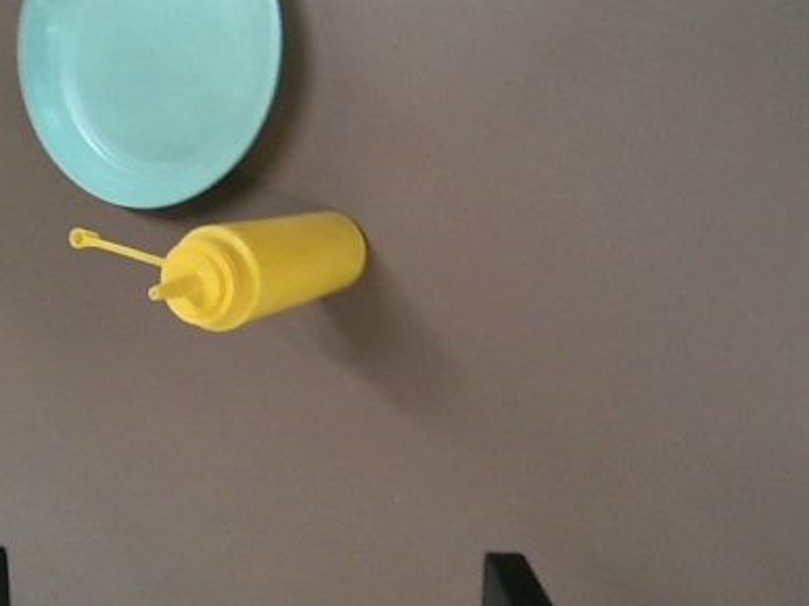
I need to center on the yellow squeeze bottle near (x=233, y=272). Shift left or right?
left
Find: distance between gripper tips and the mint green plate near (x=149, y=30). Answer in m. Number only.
0.428
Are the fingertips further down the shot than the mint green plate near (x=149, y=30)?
yes
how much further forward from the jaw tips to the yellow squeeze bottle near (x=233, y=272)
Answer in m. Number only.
0.187
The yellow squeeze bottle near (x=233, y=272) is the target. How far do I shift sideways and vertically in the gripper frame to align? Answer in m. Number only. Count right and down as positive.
-0.018, -0.040
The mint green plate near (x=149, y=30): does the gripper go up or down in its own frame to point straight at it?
up
